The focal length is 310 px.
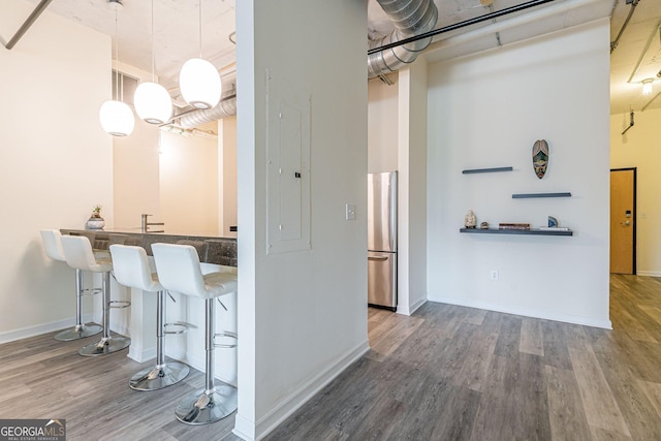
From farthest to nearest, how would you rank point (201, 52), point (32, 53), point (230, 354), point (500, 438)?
point (201, 52), point (32, 53), point (230, 354), point (500, 438)

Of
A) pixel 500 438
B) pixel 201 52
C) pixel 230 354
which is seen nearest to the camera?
pixel 500 438

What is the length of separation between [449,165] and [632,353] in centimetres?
261

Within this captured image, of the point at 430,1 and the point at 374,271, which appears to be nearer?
the point at 430,1

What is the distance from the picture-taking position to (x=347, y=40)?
2.44 metres

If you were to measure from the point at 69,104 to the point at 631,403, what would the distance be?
5.53 m

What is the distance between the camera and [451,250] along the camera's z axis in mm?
4133

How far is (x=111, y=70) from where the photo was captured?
367 cm

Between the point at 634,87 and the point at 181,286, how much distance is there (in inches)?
276

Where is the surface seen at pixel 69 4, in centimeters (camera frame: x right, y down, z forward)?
(-262, -217, 307)

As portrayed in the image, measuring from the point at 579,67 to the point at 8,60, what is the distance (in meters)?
5.82

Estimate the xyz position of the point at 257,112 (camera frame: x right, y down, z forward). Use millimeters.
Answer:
(-394, -587, 1652)

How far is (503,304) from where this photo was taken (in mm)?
3789

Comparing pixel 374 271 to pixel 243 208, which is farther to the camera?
pixel 374 271

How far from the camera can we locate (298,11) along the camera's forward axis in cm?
193

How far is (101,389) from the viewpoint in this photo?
2.10 meters

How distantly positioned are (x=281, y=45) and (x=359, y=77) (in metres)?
1.00

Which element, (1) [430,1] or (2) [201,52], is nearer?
(1) [430,1]

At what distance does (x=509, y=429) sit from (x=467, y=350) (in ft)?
3.36

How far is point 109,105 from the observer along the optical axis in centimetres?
288

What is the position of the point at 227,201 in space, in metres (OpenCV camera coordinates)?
(-2.09, -0.38, 6.21)

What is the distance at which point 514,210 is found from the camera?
3723 mm

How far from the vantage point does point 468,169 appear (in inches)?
157
